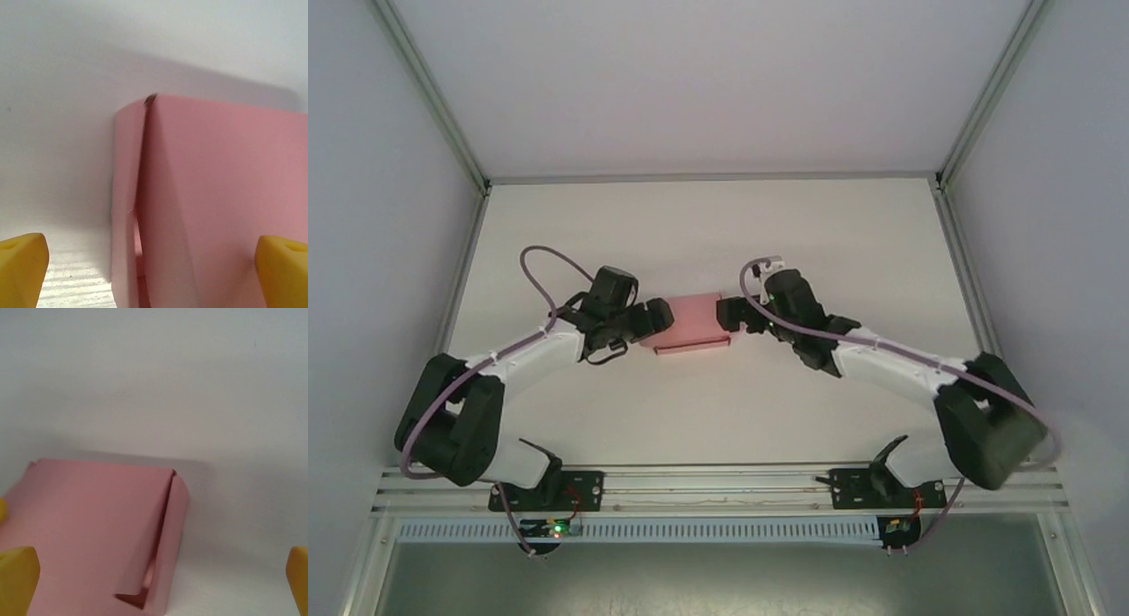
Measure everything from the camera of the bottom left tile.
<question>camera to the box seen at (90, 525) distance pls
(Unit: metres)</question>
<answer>0.177 m</answer>
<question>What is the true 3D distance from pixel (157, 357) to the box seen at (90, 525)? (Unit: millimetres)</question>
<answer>237 mm</answer>
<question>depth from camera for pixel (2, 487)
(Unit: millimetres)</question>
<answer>313 mm</answer>
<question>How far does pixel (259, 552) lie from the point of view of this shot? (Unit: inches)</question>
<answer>7.3 in</answer>
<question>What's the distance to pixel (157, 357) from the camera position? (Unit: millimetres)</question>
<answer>324 mm</answer>
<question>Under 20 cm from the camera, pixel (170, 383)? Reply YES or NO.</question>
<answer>NO</answer>
